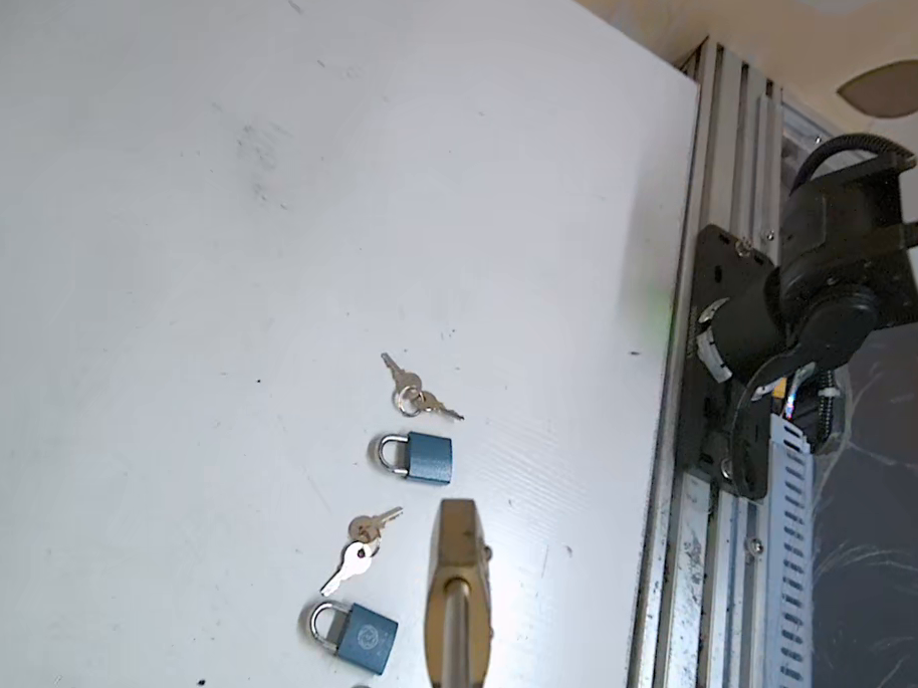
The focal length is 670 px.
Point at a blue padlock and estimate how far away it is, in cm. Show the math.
Pixel: (364, 642)
Endpoints: (309, 612), (390, 649)
Size in pixels = sqrt((390 - 309)**2 + (649 - 612)**2) = 89 px
Real size ~ 4.2 cm
Depth = focal length * real size / size in pixels = 670 * 4.2 / 89 = 31.6 cm
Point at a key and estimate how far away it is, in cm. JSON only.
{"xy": [357, 553], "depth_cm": 33.8}
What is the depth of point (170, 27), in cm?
39.7
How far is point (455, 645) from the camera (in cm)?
11.0
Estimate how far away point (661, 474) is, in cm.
43.3
